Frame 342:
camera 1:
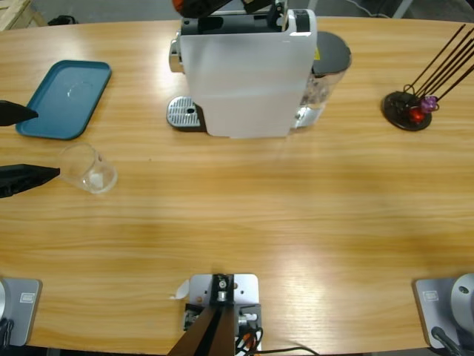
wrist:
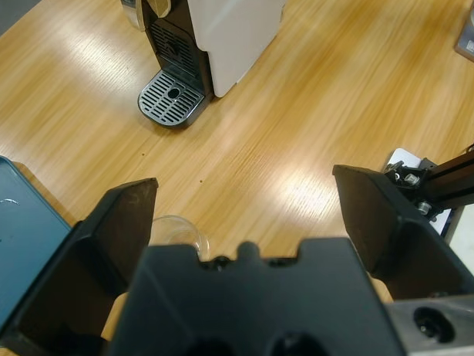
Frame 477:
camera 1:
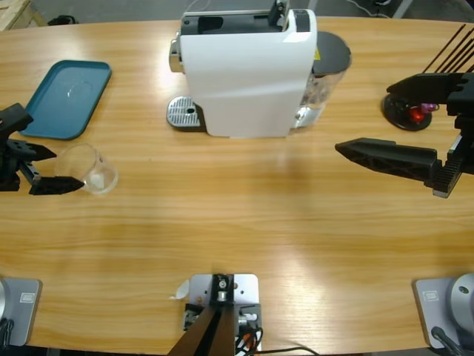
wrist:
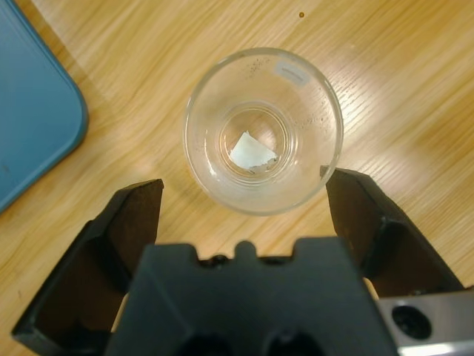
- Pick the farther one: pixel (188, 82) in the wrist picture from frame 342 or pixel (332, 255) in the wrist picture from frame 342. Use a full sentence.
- Of the two, pixel (188, 82) in the wrist picture from frame 342 and pixel (332, 255) in the wrist picture from frame 342, the farther is pixel (188, 82) in the wrist picture from frame 342.
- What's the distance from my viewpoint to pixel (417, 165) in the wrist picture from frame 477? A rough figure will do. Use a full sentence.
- Measured from the camera, pixel (417, 165) in the wrist picture from frame 477 is 182 mm away.
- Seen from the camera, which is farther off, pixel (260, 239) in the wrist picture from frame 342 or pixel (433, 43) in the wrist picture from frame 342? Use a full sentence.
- Of the pair pixel (260, 239) in the wrist picture from frame 342 and pixel (433, 43) in the wrist picture from frame 342, the one farther out is pixel (433, 43) in the wrist picture from frame 342.
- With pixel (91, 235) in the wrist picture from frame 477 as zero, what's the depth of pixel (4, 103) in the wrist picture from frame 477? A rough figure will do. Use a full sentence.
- Along the viewing axis, pixel (4, 103) in the wrist picture from frame 477 lies beyond pixel (91, 235) in the wrist picture from frame 477 by 95 mm.
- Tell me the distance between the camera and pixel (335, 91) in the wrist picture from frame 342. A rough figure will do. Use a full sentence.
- The distance between the lens and pixel (335, 91) in the wrist picture from frame 342 is 387 mm.
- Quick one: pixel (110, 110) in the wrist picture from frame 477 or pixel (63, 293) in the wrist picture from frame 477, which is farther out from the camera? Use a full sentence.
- Between pixel (63, 293) in the wrist picture from frame 477 and pixel (110, 110) in the wrist picture from frame 477, the more distant from the lens is pixel (110, 110) in the wrist picture from frame 477.
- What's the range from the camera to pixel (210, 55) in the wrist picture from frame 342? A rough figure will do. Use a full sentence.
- The photo places pixel (210, 55) in the wrist picture from frame 342 at a depth of 289 mm.
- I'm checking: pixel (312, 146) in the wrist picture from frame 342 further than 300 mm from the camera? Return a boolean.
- True
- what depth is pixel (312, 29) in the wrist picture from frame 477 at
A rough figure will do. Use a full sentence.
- Pixel (312, 29) in the wrist picture from frame 477 lies at roughly 161 mm from the camera.
